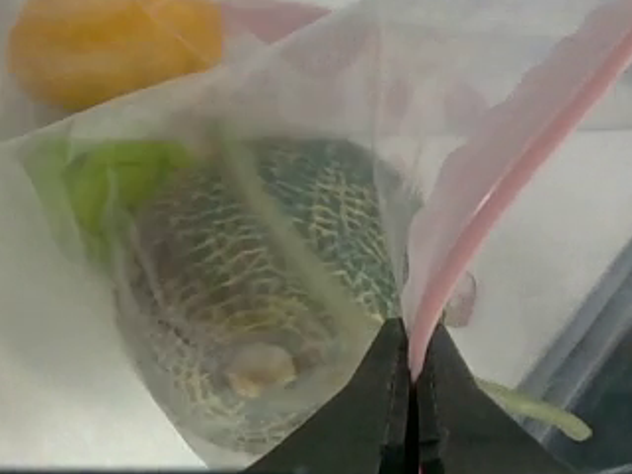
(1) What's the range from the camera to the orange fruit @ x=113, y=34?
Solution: 35.6 centimeters
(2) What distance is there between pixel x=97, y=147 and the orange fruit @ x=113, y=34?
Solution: 5.1 centimeters
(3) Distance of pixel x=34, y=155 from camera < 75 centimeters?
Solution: yes
